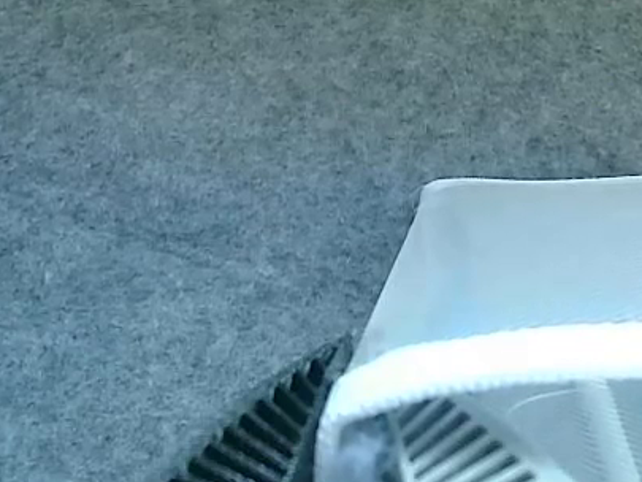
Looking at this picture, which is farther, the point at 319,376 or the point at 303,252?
the point at 303,252

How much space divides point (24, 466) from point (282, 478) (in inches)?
8.94

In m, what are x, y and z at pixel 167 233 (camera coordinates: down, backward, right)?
(-0.003, -0.321, -0.067)

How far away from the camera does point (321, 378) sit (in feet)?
0.391

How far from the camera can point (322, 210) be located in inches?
12.66

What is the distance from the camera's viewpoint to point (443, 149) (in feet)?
1.084

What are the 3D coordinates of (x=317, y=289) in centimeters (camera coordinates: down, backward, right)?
(2.1, -30.8, -0.1)

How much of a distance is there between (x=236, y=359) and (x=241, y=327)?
0.013m

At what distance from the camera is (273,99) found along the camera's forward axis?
0.345 m

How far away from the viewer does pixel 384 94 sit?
343mm

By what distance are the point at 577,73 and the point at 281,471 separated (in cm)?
29.8

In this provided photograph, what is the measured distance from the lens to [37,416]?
0.966 ft

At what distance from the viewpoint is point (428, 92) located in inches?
13.45

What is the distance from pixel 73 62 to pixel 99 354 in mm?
147

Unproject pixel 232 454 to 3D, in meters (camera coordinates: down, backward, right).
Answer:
(0.030, -0.101, -0.012)

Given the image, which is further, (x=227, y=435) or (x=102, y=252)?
(x=102, y=252)

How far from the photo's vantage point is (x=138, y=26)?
0.366 metres

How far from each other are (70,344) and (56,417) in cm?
3.0

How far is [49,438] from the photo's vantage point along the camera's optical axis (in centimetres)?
29.1

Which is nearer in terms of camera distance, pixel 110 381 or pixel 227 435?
pixel 227 435

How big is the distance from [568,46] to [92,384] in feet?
0.880
